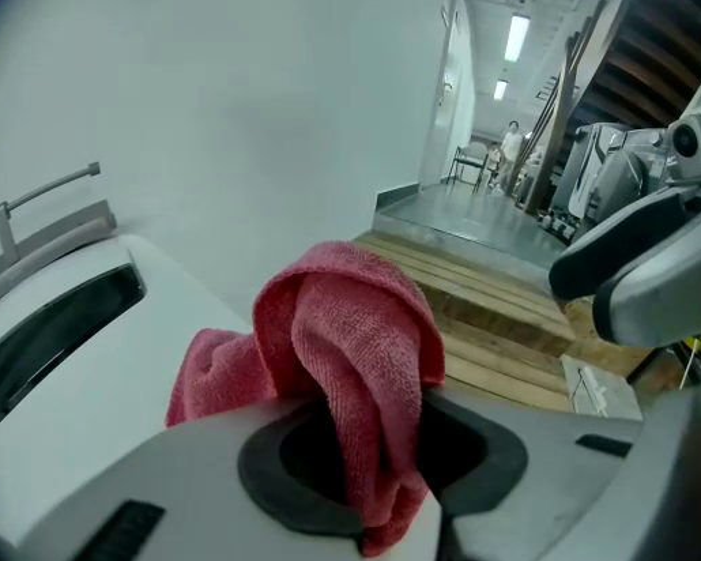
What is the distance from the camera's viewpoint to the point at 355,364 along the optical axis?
0.237ft

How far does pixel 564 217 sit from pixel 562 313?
126.3 centimetres

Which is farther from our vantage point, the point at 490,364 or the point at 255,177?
the point at 490,364

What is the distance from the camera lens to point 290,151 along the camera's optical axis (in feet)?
1.676

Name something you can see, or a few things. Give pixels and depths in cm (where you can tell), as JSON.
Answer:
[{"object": "lid", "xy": [161, 308]}, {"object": "cloth", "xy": [346, 343], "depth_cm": 7.5}]

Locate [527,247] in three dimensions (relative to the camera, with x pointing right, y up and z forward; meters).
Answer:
(1.045, 0.206, 0.953)

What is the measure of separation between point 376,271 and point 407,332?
0.094 feet

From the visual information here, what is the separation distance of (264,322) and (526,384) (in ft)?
2.587

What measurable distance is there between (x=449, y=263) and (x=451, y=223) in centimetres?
34.0

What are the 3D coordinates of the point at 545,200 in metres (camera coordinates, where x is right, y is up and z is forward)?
(2.350, 1.007, 1.770)

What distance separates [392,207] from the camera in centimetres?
122.2

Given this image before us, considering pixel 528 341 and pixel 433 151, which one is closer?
pixel 528 341

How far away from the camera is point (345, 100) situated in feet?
1.894

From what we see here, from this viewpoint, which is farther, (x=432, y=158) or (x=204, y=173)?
(x=432, y=158)

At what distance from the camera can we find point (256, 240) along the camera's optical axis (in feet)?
1.760

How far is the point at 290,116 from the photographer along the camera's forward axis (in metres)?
0.455

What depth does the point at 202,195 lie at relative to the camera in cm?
36.7

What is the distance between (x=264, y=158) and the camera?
45.7 centimetres
